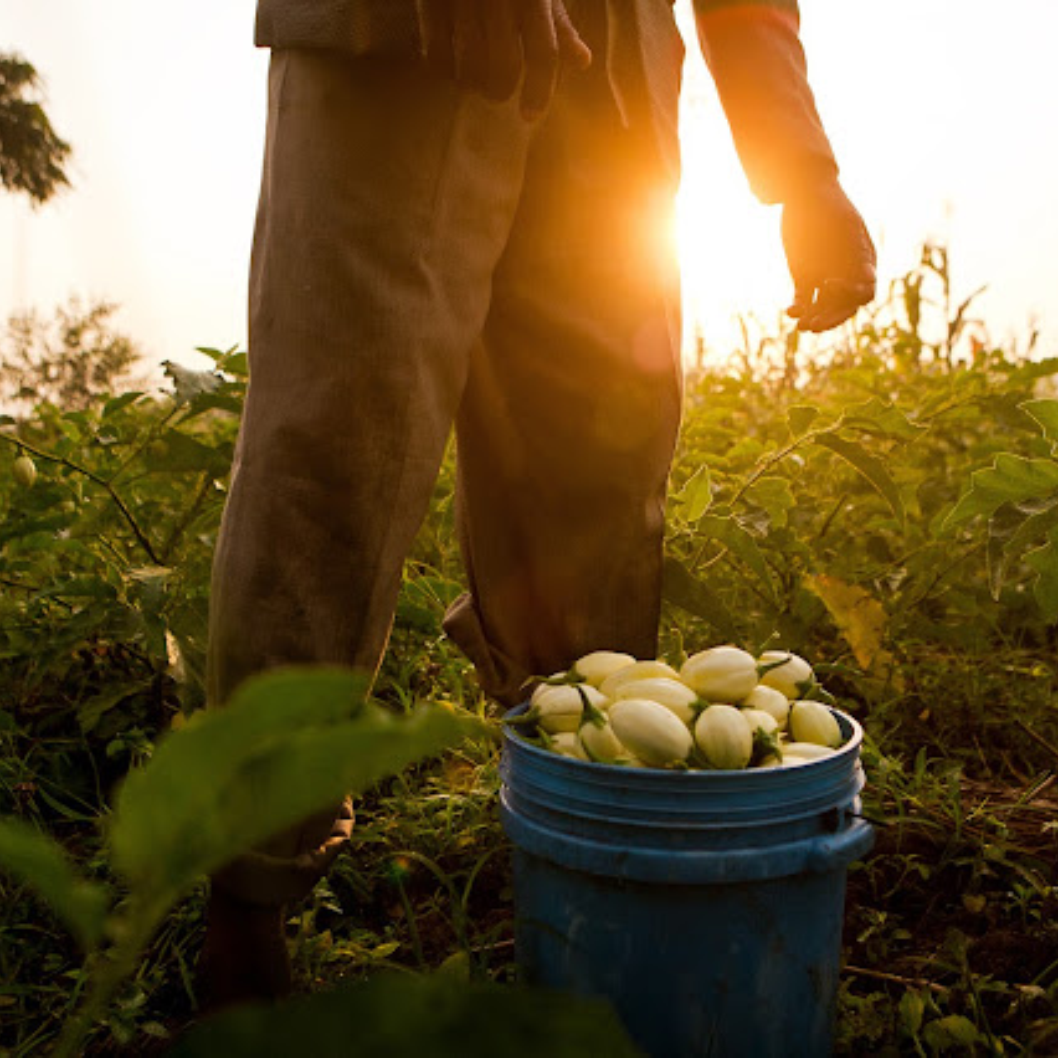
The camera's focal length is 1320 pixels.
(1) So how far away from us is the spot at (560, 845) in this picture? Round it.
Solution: 107 centimeters
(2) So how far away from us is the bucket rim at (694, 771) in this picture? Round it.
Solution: 103 centimeters
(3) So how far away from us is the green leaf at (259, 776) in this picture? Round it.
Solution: 58 centimeters
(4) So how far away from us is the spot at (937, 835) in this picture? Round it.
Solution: 147 centimeters
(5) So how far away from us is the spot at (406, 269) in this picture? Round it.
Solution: 115 centimeters
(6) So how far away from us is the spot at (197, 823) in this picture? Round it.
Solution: 57 centimeters
